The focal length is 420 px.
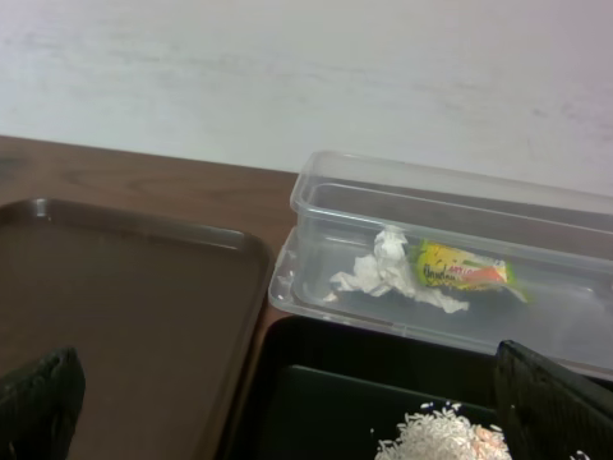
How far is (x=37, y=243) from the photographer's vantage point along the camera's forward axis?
0.388 m

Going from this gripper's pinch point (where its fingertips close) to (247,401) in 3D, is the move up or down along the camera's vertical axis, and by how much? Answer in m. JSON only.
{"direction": "down", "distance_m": 0.068}

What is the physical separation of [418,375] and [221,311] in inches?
6.34

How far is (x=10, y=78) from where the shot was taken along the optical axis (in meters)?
0.568

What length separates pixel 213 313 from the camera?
0.341 meters

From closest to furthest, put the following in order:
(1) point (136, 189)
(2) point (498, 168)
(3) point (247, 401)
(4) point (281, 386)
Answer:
(3) point (247, 401)
(4) point (281, 386)
(1) point (136, 189)
(2) point (498, 168)

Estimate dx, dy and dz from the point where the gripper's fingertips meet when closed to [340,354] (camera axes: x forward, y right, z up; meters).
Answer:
(0.206, 0.031, -0.055)

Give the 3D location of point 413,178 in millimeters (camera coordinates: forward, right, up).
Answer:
(398, 100, 49)

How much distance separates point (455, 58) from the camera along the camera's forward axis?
53.1 centimetres

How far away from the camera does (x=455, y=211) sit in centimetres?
41.0

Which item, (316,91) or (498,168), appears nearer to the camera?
(316,91)

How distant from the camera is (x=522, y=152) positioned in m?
0.589

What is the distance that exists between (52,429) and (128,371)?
8.64 inches

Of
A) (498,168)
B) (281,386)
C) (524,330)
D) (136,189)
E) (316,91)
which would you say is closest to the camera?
(281,386)

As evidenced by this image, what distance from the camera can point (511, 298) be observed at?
376mm

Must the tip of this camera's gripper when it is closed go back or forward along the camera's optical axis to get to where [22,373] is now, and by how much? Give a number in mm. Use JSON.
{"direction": "back", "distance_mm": 20}

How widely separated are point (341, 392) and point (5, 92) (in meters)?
0.634

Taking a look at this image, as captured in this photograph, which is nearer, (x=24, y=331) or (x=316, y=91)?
(x=24, y=331)

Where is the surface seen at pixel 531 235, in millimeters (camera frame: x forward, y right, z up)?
(415, 217, -6)

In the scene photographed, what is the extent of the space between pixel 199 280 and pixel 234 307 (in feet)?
0.155

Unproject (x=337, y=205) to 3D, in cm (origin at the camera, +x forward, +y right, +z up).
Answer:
(40.1, 2.9, 2.4)

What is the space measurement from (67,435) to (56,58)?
61.9cm

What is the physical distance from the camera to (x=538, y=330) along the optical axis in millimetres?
363

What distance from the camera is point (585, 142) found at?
57.8 cm

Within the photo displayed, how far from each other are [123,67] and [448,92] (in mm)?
441

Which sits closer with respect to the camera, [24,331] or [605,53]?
[24,331]

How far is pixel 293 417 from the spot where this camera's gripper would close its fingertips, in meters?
0.197
